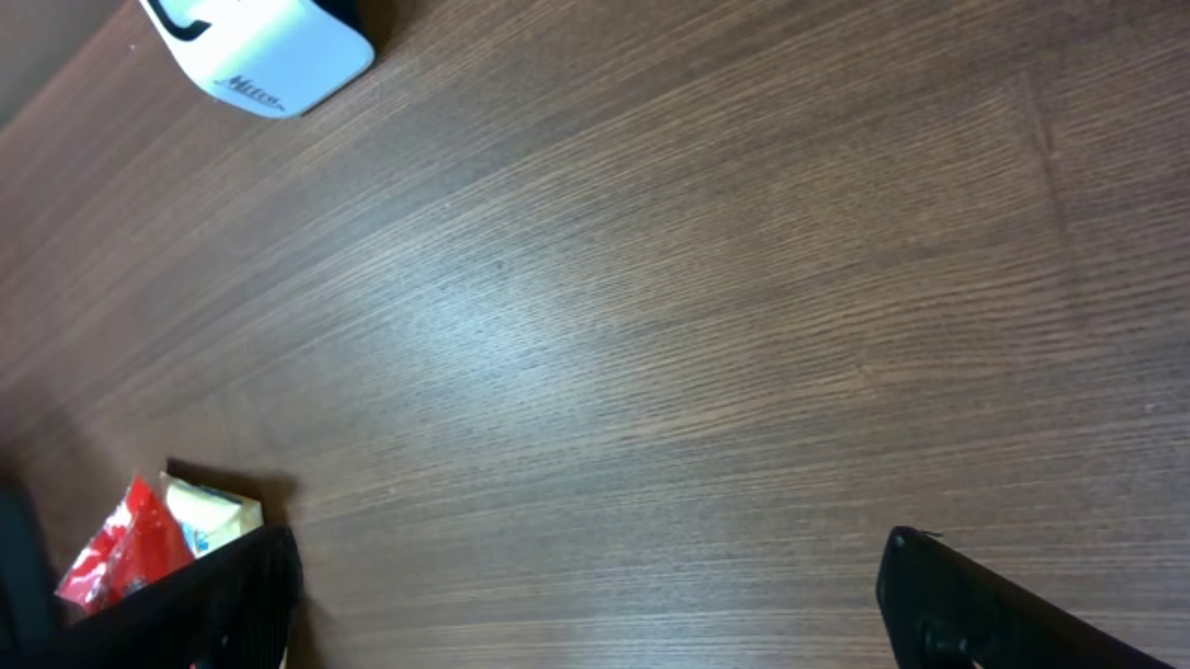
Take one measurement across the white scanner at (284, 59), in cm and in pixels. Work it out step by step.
Physical span: about 9.5 cm
Opposite edges: (177, 59), (372, 59)
Span in the image = 372 - 177 = 195 px
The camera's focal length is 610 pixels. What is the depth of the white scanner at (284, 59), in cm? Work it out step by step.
Distance = focal length * physical span / span in the image = 610 * 9.5 / 195 = 29.7 cm
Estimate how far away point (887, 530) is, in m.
0.25
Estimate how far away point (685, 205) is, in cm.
26.7
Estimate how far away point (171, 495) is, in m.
0.42
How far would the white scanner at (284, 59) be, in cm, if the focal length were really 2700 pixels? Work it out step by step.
Distance = focal length * physical span / span in the image = 2700 * 9.5 / 195 = 131.5 cm
